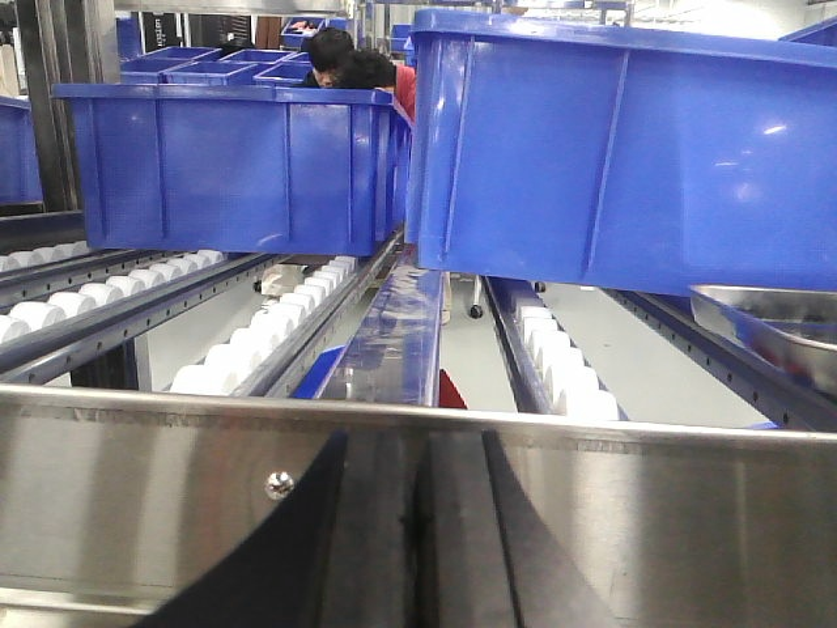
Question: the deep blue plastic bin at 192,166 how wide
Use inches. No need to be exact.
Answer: approximately 7 in

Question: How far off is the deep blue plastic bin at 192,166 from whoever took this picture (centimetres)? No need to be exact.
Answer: approximately 68 cm

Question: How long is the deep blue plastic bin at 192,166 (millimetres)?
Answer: approximately 323 mm

